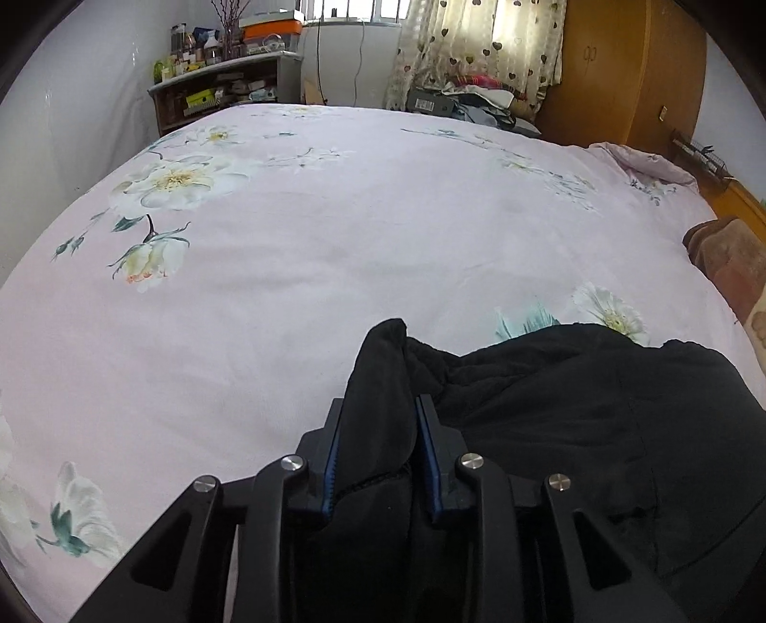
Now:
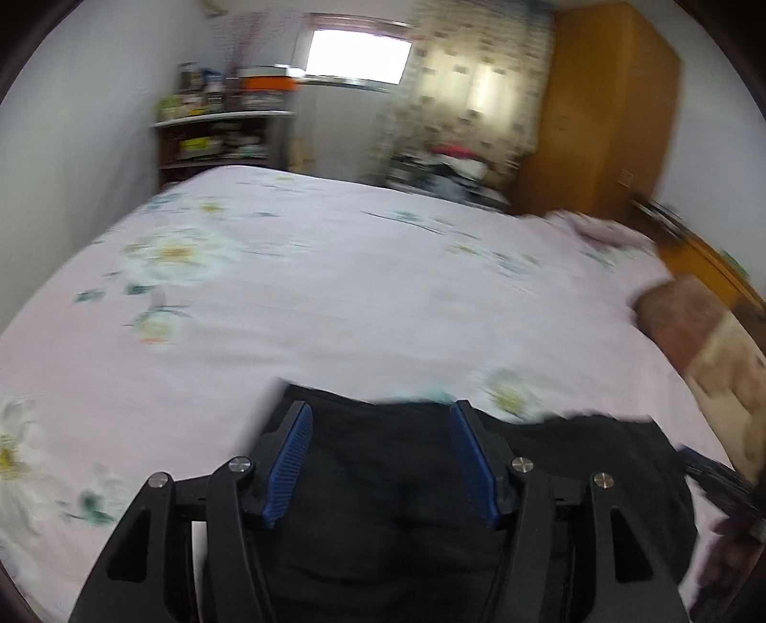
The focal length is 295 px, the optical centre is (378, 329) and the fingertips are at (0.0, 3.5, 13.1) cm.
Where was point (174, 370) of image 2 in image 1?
[170, 309]
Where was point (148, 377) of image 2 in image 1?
[131, 327]
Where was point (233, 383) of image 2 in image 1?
[256, 315]
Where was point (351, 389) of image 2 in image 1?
[432, 313]
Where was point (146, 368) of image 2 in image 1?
[132, 314]
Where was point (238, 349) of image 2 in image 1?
[260, 269]
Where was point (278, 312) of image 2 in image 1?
[313, 221]
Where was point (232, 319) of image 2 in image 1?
[249, 234]
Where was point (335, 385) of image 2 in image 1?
[407, 308]
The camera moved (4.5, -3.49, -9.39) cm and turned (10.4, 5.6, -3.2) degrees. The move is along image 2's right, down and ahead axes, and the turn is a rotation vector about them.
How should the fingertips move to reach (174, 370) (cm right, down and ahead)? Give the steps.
Same point in image 1: (170, 309)
Lens distortion: too large to triangulate
Estimated depth ≈ 24.8 cm
Right of the camera ≈ -20.9 cm
Down from the camera ≈ 4.2 cm
From the fingertips = (right, down, depth) − fingertips = (-20.9, 4.2, 24.8) − (0.0, 3.5, 13.1) = (-20.9, 0.7, 11.7) cm
Between the fingers? no
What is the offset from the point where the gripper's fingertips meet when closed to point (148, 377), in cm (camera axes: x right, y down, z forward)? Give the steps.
Same point in image 1: (131, 327)
Lens distortion: too large to triangulate
Estimated depth ≈ 22.9 cm
Right of the camera ≈ -23.4 cm
Down from the camera ≈ 4.9 cm
From the fingertips = (right, down, depth) − fingertips = (-23.4, 4.9, 22.9) − (0.0, 3.5, 13.1) = (-23.4, 1.4, 9.8) cm
Between the fingers? no
